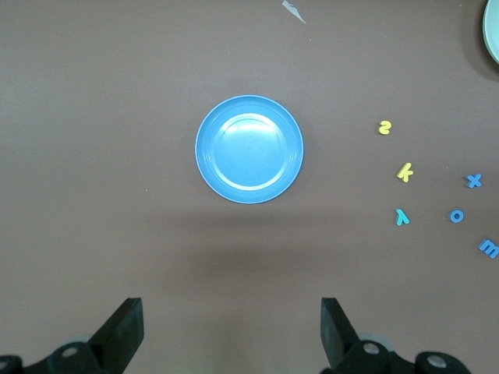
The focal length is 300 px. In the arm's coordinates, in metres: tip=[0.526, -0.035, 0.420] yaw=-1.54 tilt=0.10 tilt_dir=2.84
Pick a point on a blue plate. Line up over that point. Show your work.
Blue plate: pixel (249, 149)
Spot straight below the gripper: (253, 184)
Gap right in the image ≈ -0.005 m
Gap up in the image ≈ 0.065 m
Image right, in the arm's axes = (cos(yaw), sin(yaw)) = (cos(-1.54), sin(-1.54)) = (0.031, -1.000)
Image up, in the arm's axes = (-sin(yaw), cos(yaw)) = (1.000, 0.031)
Move = gap right * image right + gap up * image up = -0.005 * (0.031, -1.000) + 0.065 * (1.000, 0.031) = (0.065, 0.007) m
Target = tip + move = (0.526, -0.035) + (0.065, 0.007) = (0.591, -0.028) m
Length of the move = sqrt(0.065^2 + 0.007^2) = 0.065 m
Lined up before moving (within 0.02 m)? 0.065 >= 0.02, so no
